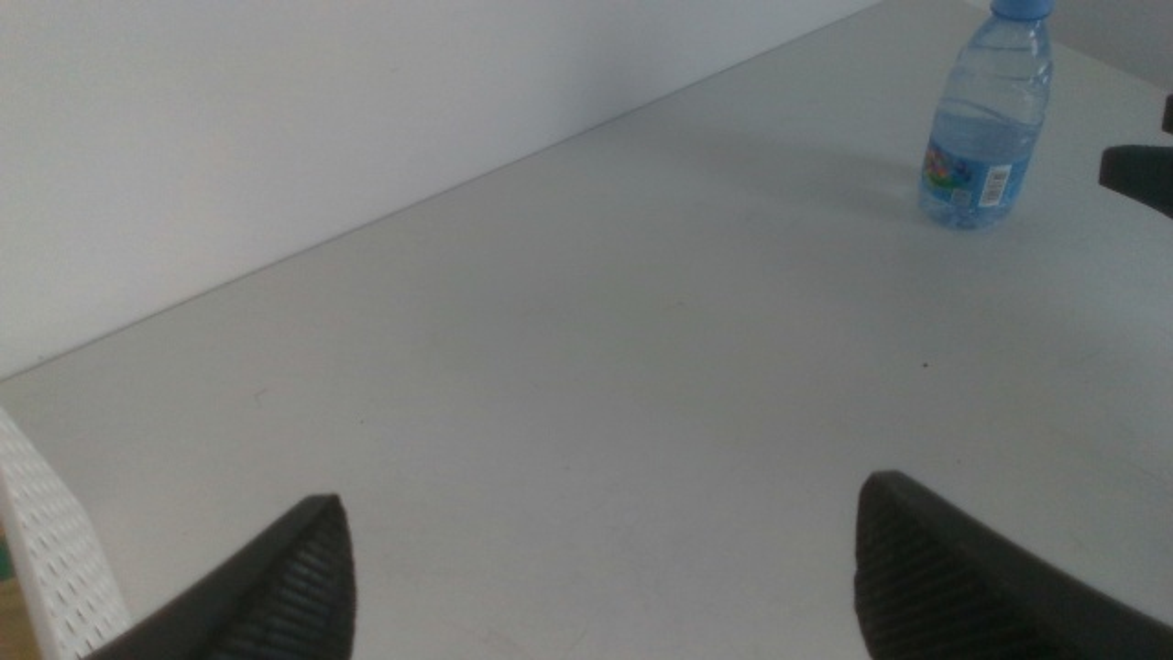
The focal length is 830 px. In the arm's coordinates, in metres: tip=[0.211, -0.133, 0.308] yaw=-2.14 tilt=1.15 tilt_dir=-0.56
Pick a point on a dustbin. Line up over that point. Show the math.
Dustbin: at (44, 532)
Spot straight below the gripper: below the image
Offset right in the image: about -0.255 m
Offset up in the image: about 0.139 m
Image right, in the arm's axes = (cos(yaw), sin(yaw)) = (cos(-2.14), sin(-2.14)) = (-0.539, -0.842)
Image up, in the arm's axes = (-sin(yaw), cos(yaw)) = (0.842, -0.539)
Move = offset right * image right + offset up * image up = -0.255 * (-0.539, -0.842) + 0.139 * (0.842, -0.539) = (0.254, 0.140) m
Target = tip + move = (0.211, -0.133) + (0.254, 0.140) = (0.465, 0.007) m
Length of the move = sqrt(0.254^2 + 0.140^2) = 0.290 m
Lined up before the move (within 0.02 m)? 0.290 >= 0.02, so no
